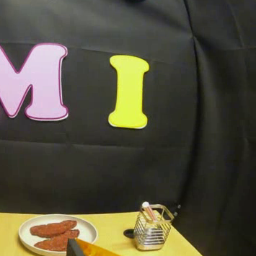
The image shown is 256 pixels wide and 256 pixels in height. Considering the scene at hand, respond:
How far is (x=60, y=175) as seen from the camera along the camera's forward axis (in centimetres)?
74.9

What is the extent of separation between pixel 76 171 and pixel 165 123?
15.61 inches

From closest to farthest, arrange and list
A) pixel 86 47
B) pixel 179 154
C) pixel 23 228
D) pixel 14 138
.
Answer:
1. pixel 23 228
2. pixel 14 138
3. pixel 86 47
4. pixel 179 154

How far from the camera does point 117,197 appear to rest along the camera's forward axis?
0.845m

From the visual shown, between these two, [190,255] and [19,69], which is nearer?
[190,255]

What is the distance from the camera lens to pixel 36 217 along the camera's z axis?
0.550m

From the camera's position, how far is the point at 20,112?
2.258 feet

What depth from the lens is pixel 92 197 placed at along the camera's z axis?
0.803 metres

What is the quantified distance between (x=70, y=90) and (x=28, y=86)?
13.8cm

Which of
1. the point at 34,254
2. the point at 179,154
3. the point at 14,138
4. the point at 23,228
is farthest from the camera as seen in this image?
the point at 179,154

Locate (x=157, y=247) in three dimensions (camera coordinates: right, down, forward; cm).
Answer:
(10.4, 31.4, 51.3)

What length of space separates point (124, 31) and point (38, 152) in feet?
1.979

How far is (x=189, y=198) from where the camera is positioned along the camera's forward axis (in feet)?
3.176

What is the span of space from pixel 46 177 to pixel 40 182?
0.097 feet

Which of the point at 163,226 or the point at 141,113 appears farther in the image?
the point at 141,113

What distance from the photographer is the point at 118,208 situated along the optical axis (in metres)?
0.850

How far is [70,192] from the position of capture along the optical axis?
0.768 metres

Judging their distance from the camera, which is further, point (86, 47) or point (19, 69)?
point (86, 47)

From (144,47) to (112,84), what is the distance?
0.232 metres

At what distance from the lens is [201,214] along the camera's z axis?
2.990ft

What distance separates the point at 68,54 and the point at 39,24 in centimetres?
15.8

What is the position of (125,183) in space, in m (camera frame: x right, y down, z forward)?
(0.001, 0.227, 0.854)

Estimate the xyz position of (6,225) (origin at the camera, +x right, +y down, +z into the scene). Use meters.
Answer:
(-0.301, 0.306, 0.519)
